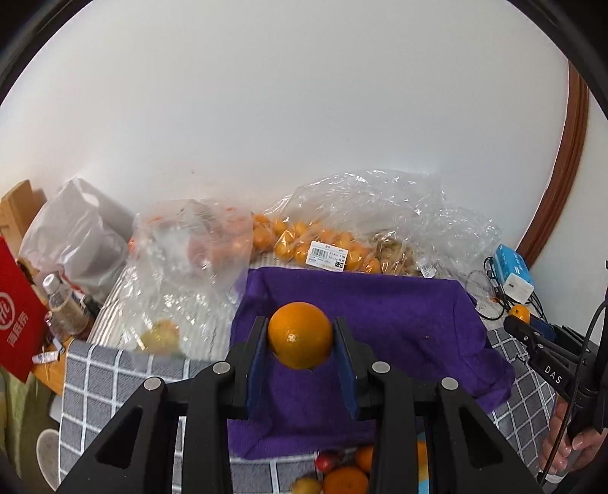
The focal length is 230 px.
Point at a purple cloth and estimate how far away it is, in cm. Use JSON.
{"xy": [418, 325], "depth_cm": 29.2}
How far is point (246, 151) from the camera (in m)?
0.342
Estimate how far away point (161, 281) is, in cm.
24.6
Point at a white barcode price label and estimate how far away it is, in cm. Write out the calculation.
Location: (323, 256)
Endpoints: (308, 252), (345, 262)
Size in pixels = √((345 - 308)² + (262 - 252)²) = 38 px
True size ≈ 5.7 cm
Distance from the camera = focal length · true size / size in pixels = 230 · 5.7 / 38 = 34.5 cm
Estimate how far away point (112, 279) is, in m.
0.356
